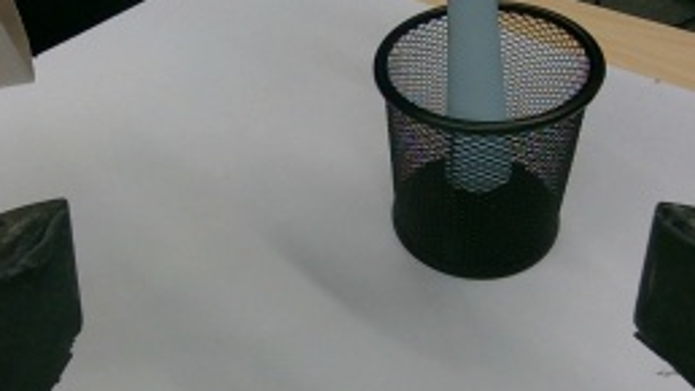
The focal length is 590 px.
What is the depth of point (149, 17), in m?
0.518
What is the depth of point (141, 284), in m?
0.307
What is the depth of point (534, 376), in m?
0.242
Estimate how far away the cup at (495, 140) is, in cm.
23.5
